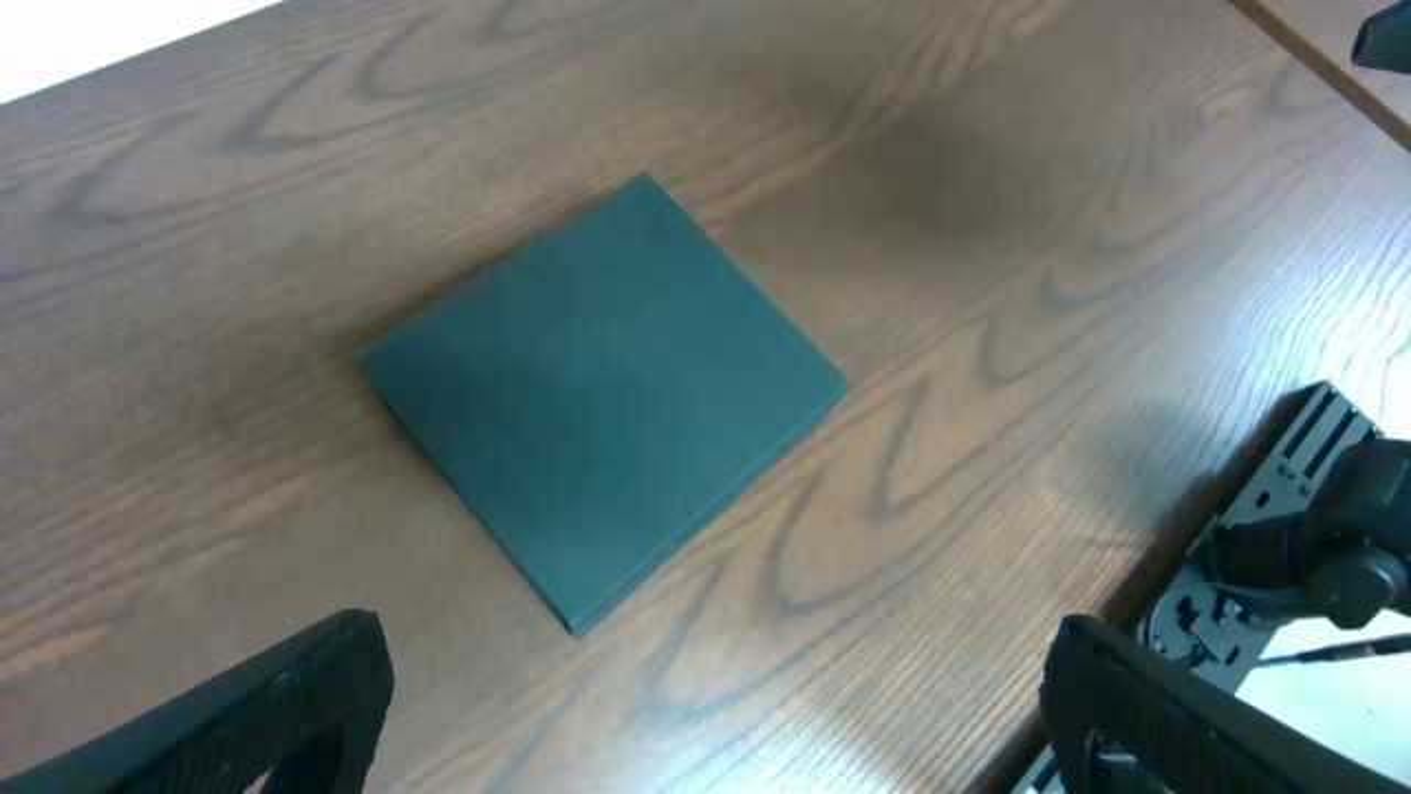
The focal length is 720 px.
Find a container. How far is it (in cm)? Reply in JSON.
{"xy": [600, 387], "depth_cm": 38.4}
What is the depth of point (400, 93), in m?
0.528
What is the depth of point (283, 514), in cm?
40.9
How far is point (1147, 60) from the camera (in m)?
0.698
